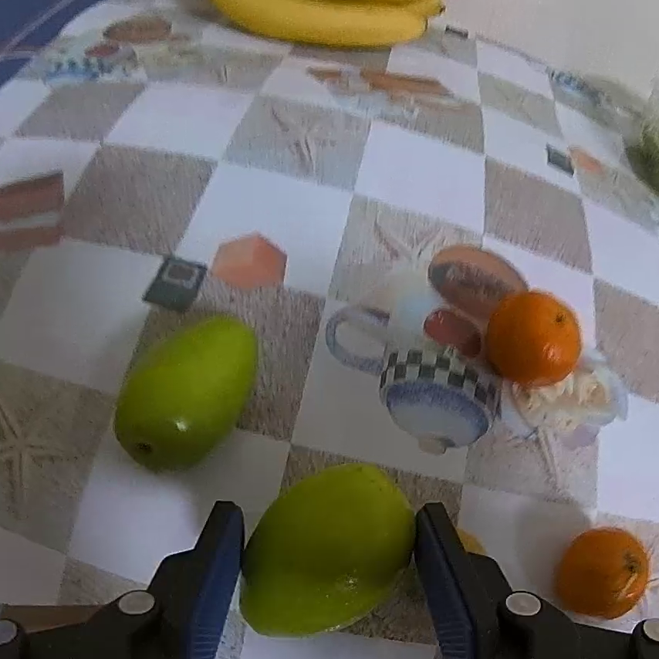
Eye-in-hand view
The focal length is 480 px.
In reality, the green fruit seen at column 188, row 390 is 35 mm wide.
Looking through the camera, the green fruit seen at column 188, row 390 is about 134 mm away.
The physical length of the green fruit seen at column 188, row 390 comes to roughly 56 mm.
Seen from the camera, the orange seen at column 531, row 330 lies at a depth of 163 mm.
